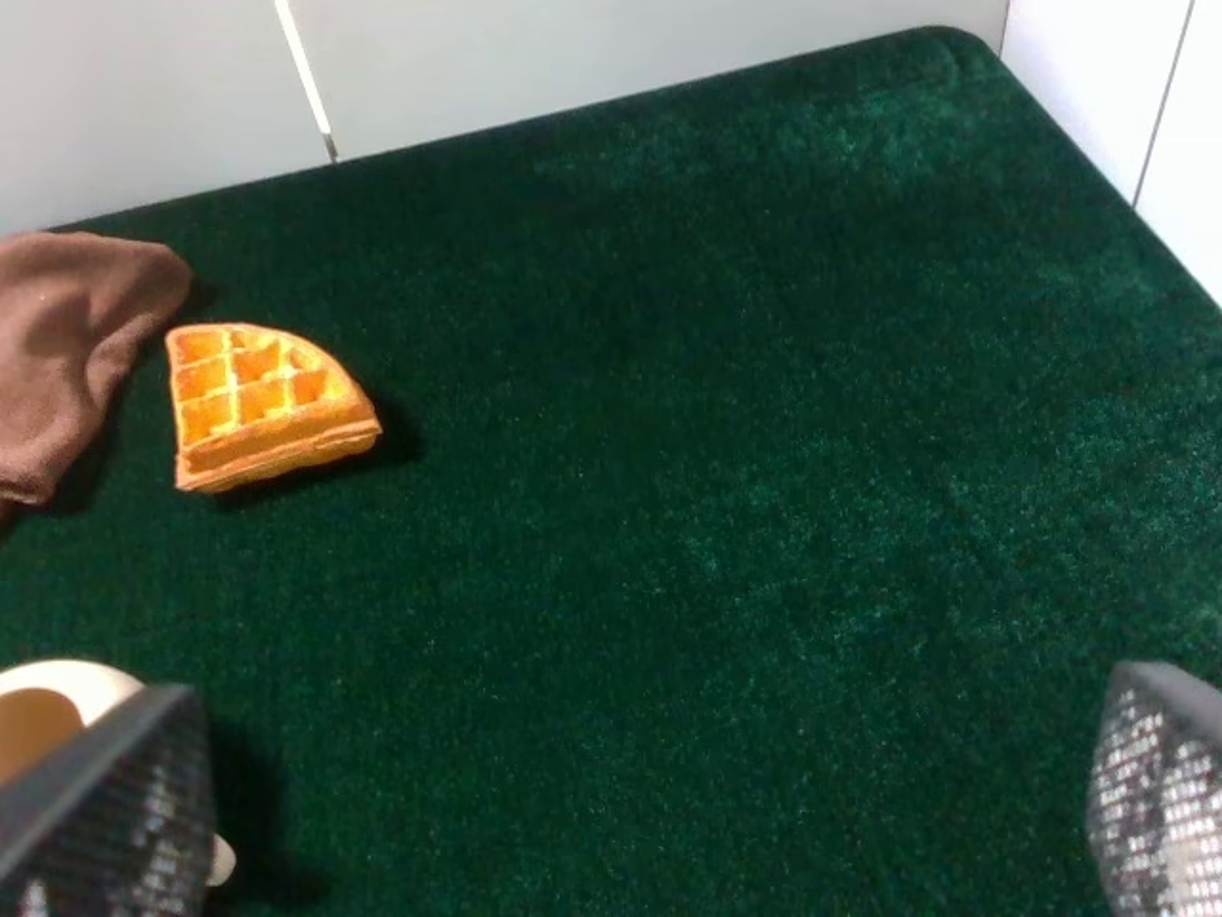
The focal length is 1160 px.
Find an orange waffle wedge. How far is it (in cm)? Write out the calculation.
Position in the image: (260, 402)
Opposite edges: (172, 410), (365, 396)
Span in the image = sqrt((365 - 172)^2 + (410 - 396)^2) = 194 px
Physical span: about 8.1 cm
Depth = focal length * physical span / span in the image = 1160 * 8.1 / 194 = 48.4 cm
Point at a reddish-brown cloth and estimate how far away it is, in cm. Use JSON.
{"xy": [65, 344], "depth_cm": 54.3}
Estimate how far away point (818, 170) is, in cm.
60.4
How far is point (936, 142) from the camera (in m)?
0.610
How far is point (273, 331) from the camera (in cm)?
51.5
